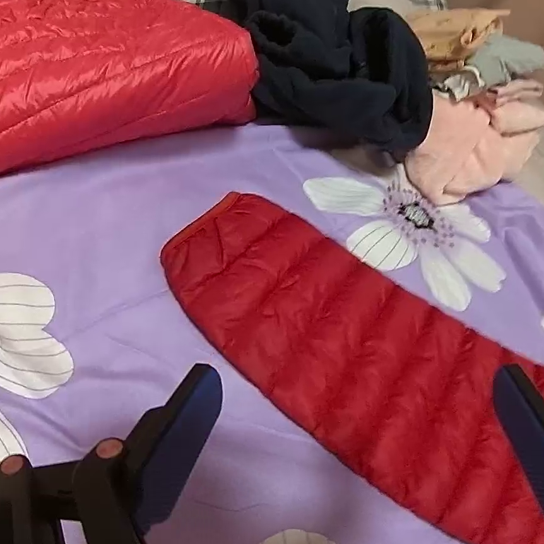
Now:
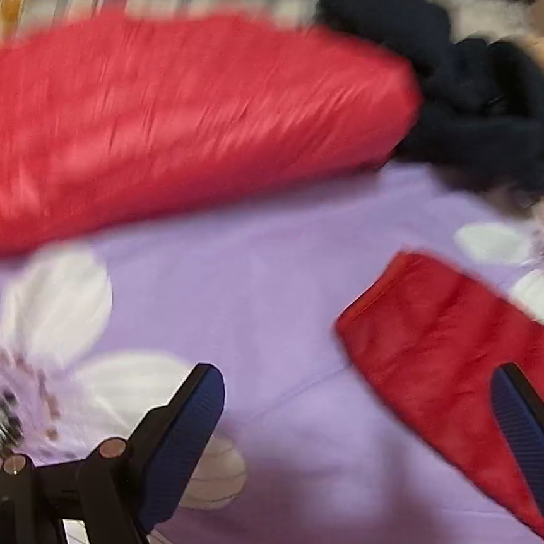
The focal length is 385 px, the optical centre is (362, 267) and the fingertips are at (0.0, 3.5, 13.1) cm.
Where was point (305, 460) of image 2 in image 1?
[120, 364]
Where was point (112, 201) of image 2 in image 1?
out of view
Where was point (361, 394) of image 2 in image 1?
[177, 313]
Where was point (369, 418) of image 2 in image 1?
[180, 334]
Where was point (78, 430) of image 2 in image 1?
out of view
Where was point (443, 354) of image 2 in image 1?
[248, 281]
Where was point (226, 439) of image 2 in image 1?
[60, 344]
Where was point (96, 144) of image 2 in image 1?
out of view
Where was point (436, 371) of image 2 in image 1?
[239, 295]
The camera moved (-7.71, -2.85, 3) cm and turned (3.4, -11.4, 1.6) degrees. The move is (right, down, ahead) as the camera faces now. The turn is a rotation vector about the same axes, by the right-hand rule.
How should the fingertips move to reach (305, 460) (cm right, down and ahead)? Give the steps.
In image 1: (120, 364)
Lens distortion: too large to triangulate
Depth ≈ 19.7 cm
Right of the camera ≈ -3.2 cm
Down from the camera ≈ 10.9 cm
From the fingertips = (right, down, depth) − fingertips = (-3.2, 10.9, 19.7) − (0.0, 3.5, 13.1) = (-3.2, 7.4, 6.6) cm
Between the fingers? no
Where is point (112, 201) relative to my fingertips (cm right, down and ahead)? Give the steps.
In image 1: out of view, so can't triangulate
Depth ≈ 21.7 cm
Right of the camera ≈ -16.8 cm
Down from the camera ≈ -4.5 cm
From the fingertips = (right, down, depth) − fingertips = (-16.8, -4.5, 21.7) − (0.0, 3.5, 13.1) = (-16.8, -8.0, 8.6) cm
Between the fingers? no
